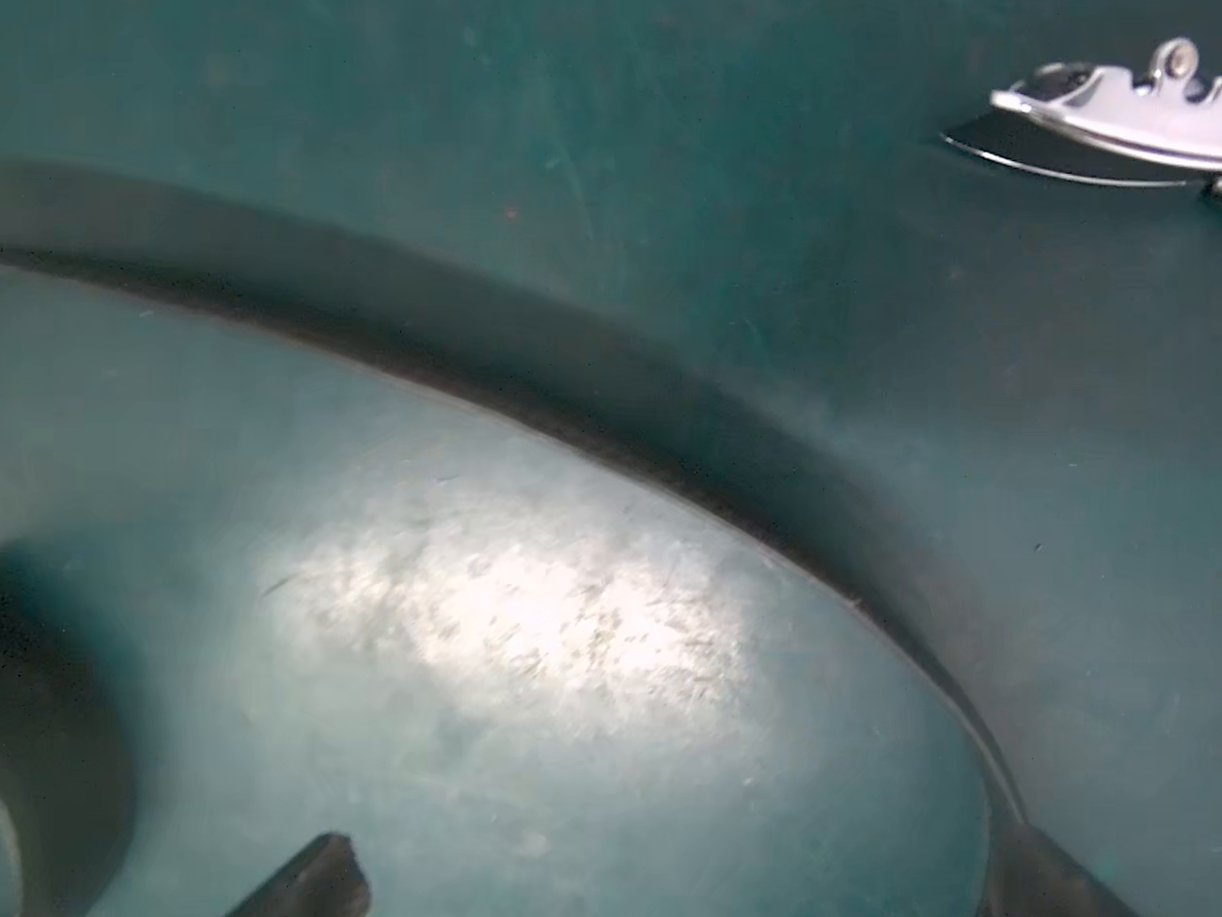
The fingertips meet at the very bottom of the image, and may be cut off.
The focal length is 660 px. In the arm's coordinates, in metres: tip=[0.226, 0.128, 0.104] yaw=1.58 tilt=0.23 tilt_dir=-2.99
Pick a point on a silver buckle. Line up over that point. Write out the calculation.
Silver buckle: pixel (1211, 126)
Spot straight below the gripper: (674, 604)
Offset right in the image ≈ 0.100 m
Offset up in the image ≈ 0.107 m
Image right, in the arm's axes = (cos(yaw), sin(yaw)) = (cos(1.58), sin(1.58)) = (-0.009, 1.000)
Image up, in the arm's axes = (-sin(yaw), cos(yaw)) = (-1.000, -0.009)
Move = offset right · image right + offset up · image up = 0.100 · (-0.009, 1.000) + 0.107 · (-1.000, -0.009) = (-0.108, 0.099) m
Target = tip + move = (0.226, 0.128) + (-0.108, 0.099) = (0.118, 0.227) m
Length of the move = √((-0.108)² + 0.099²) = 0.147 m
Already lined up (within 0.02 m)? 0.147 ≥ 0.02, so no
